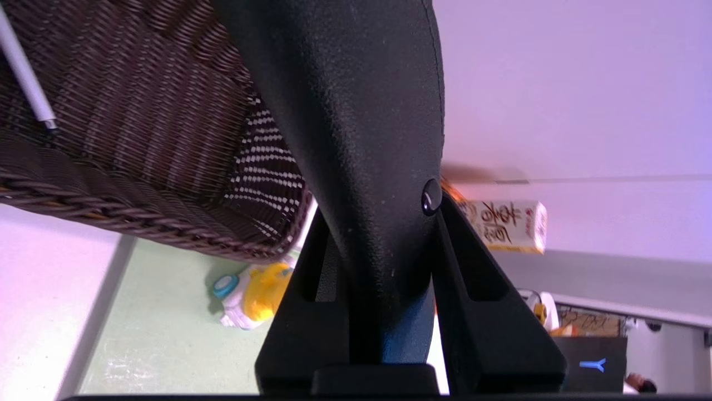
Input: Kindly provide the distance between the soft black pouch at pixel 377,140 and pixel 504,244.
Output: Around 43.4 centimeters.
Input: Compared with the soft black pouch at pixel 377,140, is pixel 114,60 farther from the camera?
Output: Yes.
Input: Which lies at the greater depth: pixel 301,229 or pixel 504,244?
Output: Pixel 504,244.
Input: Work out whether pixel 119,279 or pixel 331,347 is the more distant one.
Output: Pixel 119,279.
